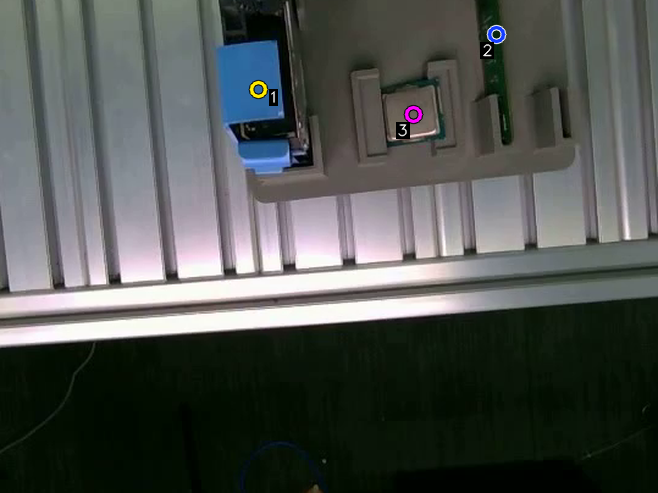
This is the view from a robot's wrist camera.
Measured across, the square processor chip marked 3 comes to 3.1 cm.
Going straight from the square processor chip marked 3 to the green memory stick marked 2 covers 6.5 cm.
